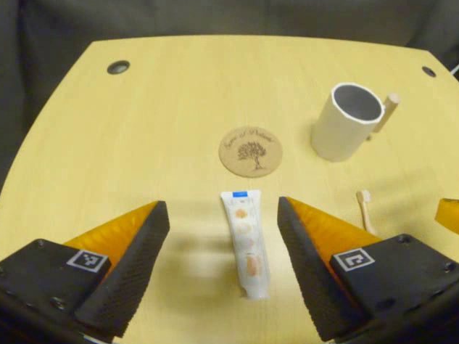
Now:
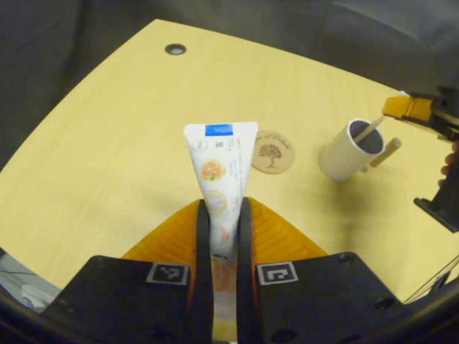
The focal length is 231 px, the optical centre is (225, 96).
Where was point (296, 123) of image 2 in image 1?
[273, 108]
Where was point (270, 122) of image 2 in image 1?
[242, 116]
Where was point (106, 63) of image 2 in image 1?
[52, 100]
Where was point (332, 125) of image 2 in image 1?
[313, 99]
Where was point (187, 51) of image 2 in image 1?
[131, 66]
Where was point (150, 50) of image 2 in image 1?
[92, 76]
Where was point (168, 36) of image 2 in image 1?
[108, 56]
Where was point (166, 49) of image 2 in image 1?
[108, 70]
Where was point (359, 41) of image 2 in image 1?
[311, 5]
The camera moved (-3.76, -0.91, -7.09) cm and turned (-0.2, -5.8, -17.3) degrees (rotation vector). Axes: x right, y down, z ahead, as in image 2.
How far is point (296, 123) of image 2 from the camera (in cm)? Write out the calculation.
In image 1: (273, 108)
Lens distortion: small
Without the rotation = (273, 108) rotated by (0.2, 5.8, 17.3) degrees = (292, 125)
Disparity in x = 292 − 296 = -4 px, too small to triangulate
Estimated depth ≈ 50.9 cm
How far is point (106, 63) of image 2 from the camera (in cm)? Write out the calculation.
In image 1: (52, 100)
Lens distortion: too large to triangulate
Estimated depth ≈ 55.9 cm
